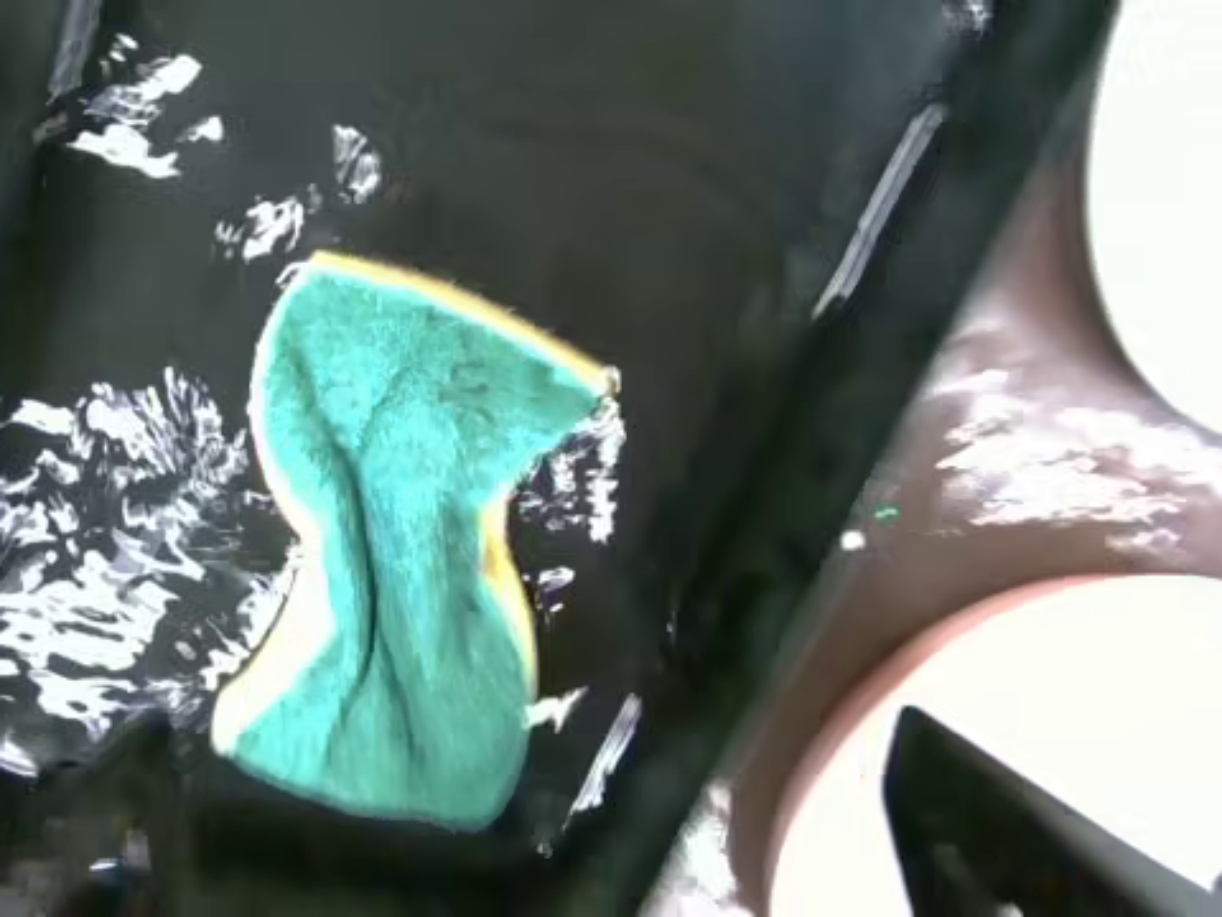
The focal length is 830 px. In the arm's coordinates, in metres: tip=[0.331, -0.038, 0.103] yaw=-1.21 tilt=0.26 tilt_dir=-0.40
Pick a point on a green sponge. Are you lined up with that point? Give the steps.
Green sponge: pixel (418, 393)
Where the gripper would land: (461, 511)
Offset right in the image ≈ -0.008 m
Offset up in the image ≈ 0.026 m
Image right, in the arm's axes = (cos(yaw), sin(yaw)) = (cos(-1.21), sin(-1.21)) = (0.353, -0.936)
Image up, in the arm's axes = (-sin(yaw), cos(yaw)) = (0.936, 0.353)
Move = offset right × image right + offset up × image up = -0.008 × (0.353, -0.936) + 0.026 × (0.936, 0.353) = (0.022, 0.017) m
Goal = tip + move = (0.331, -0.038) + (0.022, 0.017) = (0.353, -0.021) m
Distance to move = √(0.022² + 0.017²) = 0.028 m
Lined up (within 0.02 m)? 0.028 ≥ 0.02, so no
